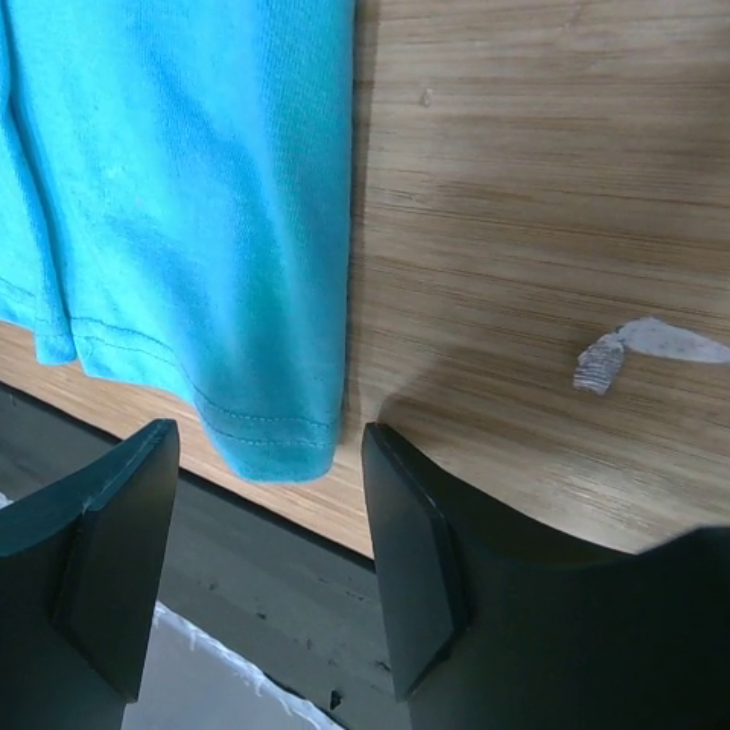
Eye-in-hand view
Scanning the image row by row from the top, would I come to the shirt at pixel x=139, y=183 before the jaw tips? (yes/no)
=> Yes
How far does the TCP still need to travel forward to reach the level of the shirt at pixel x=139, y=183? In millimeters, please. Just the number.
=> 43
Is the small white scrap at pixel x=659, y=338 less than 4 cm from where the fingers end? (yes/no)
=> No
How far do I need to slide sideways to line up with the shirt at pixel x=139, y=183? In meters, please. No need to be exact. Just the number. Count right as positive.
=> -0.03
